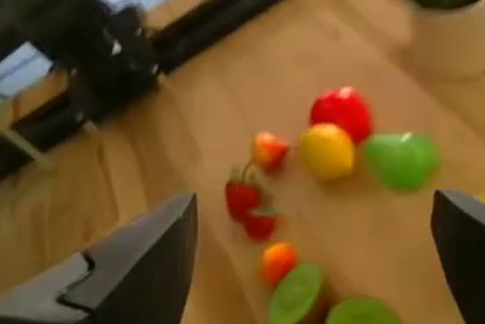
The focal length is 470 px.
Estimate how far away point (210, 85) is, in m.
0.552
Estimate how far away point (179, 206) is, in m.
0.093
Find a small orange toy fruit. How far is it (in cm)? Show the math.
Location: (280, 257)
Edge pixels: (262, 275), (292, 245)
Size in the image = √((292 - 262)² + (275 - 245)²) = 42 px
Physical size ≈ 3.1 cm
Distance from the camera = focal length × physical size / size in the image = 470 × 3.1 / 42 = 34.7 cm
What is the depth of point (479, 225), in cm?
8.6
